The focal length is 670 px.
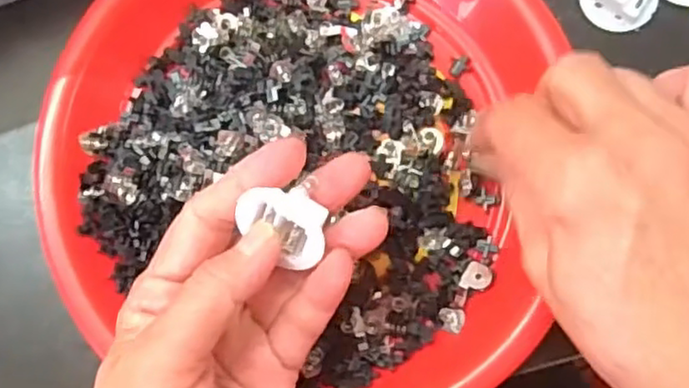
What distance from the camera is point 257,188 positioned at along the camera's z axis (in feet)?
0.734

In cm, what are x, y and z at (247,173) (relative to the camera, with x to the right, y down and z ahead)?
(-3.3, -0.7, 22.5)

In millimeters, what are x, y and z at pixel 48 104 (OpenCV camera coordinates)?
(-132, -40, 291)

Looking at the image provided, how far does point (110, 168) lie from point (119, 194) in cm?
1.3

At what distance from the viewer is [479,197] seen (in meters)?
0.292

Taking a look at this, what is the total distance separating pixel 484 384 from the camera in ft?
0.887

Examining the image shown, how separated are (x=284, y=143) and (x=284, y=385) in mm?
89

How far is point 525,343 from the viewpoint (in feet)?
0.886

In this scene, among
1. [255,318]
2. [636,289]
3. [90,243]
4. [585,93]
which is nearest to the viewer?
[636,289]

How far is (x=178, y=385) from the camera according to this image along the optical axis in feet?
0.669

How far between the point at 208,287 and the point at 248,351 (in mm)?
42

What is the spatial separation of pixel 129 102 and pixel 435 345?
174mm

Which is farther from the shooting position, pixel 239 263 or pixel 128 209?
pixel 128 209

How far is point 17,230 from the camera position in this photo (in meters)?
0.313

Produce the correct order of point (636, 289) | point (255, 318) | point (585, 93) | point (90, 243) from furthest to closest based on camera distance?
point (90, 243)
point (255, 318)
point (585, 93)
point (636, 289)

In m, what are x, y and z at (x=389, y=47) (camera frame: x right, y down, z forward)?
(0.020, -0.066, 0.300)

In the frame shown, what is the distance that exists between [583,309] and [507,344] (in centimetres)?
6.6

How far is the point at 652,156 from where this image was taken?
0.198m

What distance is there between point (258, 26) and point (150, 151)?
7.5cm

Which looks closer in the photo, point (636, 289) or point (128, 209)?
point (636, 289)

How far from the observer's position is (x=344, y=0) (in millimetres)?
306

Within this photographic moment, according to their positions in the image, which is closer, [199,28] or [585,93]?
[585,93]

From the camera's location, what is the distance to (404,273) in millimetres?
292
